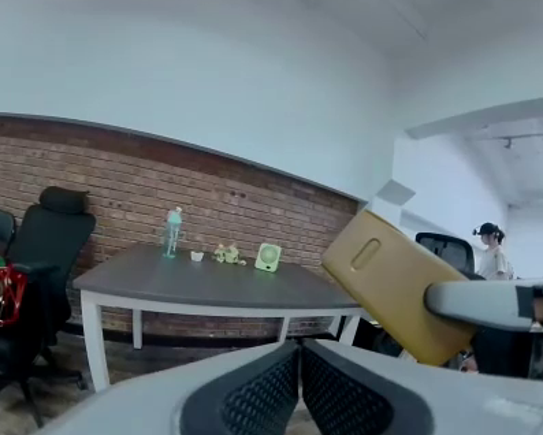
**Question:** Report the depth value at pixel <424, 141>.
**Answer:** 2.06 m

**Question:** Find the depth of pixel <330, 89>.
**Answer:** 1.58 m

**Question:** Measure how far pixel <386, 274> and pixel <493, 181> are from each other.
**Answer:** 5.44 m

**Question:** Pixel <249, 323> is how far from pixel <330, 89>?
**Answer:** 2.08 m

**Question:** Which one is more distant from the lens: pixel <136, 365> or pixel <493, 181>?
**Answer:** pixel <493, 181>

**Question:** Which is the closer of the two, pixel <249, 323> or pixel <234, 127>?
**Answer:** pixel <234, 127>

